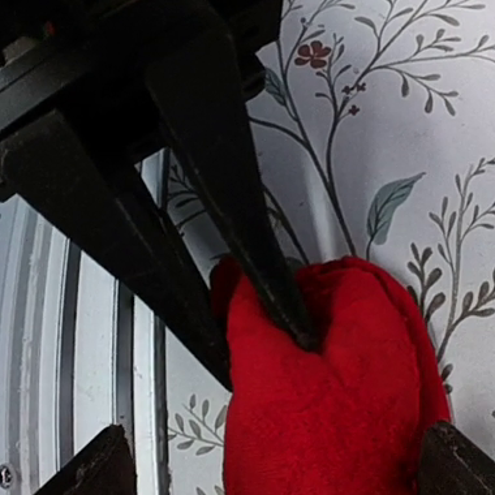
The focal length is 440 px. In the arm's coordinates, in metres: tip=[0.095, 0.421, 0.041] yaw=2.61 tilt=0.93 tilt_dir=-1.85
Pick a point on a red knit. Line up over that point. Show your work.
Red knit: pixel (325, 431)
Where the gripper would land: (276, 448)
Gap right in the image: about 0.014 m
Gap up in the image: about 0.005 m
Image right, in the arm's axes = (cos(yaw), sin(yaw)) = (cos(2.61), sin(2.61)) = (-0.862, 0.507)
Image up, in the arm's axes = (-sin(yaw), cos(yaw)) = (-0.507, -0.862)
Move = gap right * image right + gap up * image up = 0.014 * (-0.862, 0.507) + 0.005 * (-0.507, -0.862) = (-0.015, 0.003) m
Goal = tip + move = (0.095, 0.421) + (-0.015, 0.003) = (0.080, 0.424) m
Length of the move = sqrt((-0.015)^2 + 0.003^2) = 0.015 m
Already lined up (within 0.02 m)? 0.015 < 0.02, so yes
